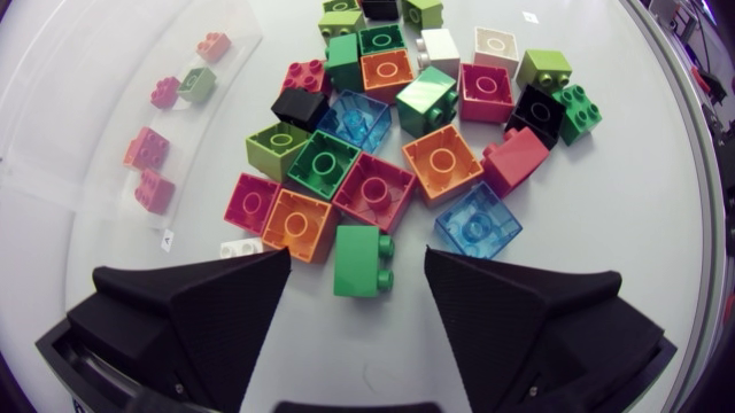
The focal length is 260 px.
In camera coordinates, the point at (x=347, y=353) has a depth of 0.123 m.
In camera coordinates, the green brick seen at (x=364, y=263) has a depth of 0.108 m.
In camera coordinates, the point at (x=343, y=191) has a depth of 0.132 m.
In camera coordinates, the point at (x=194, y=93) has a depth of 0.178 m.
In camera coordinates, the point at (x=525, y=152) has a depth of 0.107 m.
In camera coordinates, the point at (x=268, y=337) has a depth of 0.135 m.
